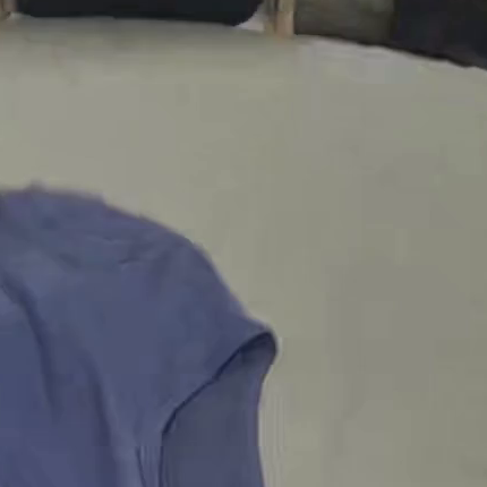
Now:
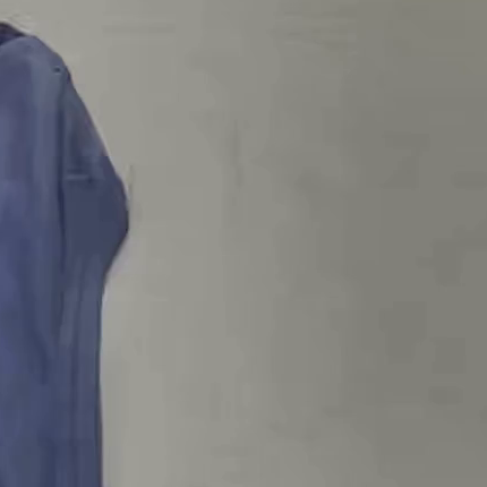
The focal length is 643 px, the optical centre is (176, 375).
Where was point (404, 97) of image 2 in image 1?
out of view
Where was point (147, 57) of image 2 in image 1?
out of view
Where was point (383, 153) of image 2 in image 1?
out of view
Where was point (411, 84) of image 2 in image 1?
out of view
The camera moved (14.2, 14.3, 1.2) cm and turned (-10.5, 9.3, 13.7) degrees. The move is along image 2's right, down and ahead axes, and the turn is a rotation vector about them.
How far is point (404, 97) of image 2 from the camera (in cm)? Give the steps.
Same point in image 1: out of view, so can't triangulate
Depth by eye ≈ 29.8 cm
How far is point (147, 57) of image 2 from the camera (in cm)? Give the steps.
Same point in image 1: out of view, so can't triangulate
Depth by eye ≈ 31.3 cm
